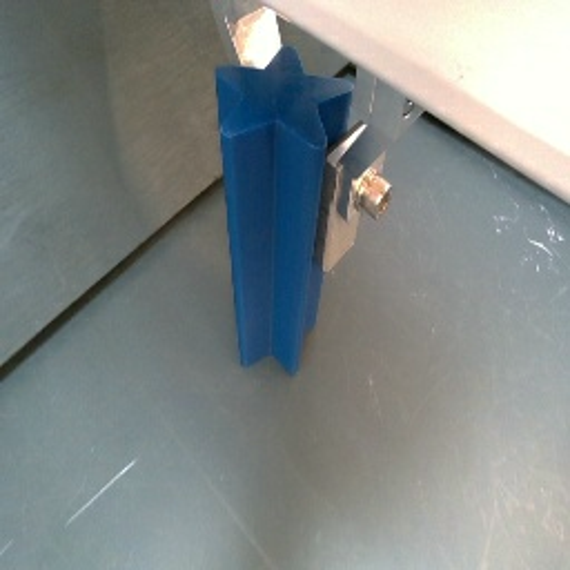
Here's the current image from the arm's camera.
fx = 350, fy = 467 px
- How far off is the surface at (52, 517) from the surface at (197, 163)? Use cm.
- 15.4 cm
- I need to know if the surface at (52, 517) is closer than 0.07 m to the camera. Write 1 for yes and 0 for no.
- 0
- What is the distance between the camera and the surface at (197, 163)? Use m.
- 0.216 m
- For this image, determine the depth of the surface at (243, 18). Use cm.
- 12.0 cm
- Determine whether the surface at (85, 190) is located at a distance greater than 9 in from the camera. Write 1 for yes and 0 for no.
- 0
